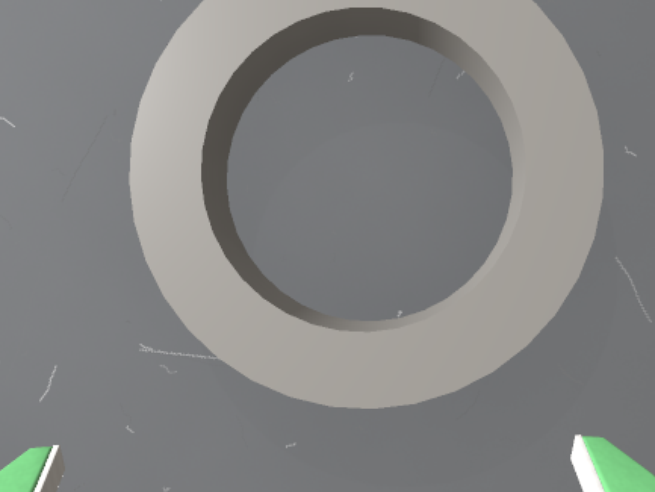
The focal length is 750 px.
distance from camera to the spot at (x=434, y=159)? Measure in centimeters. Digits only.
19.5
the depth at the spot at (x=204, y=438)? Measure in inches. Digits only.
8.0
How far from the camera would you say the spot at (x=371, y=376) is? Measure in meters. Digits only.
0.173
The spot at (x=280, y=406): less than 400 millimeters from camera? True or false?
True
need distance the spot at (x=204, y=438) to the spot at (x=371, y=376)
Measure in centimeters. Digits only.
5.6
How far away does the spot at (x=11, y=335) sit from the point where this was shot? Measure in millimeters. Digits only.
209
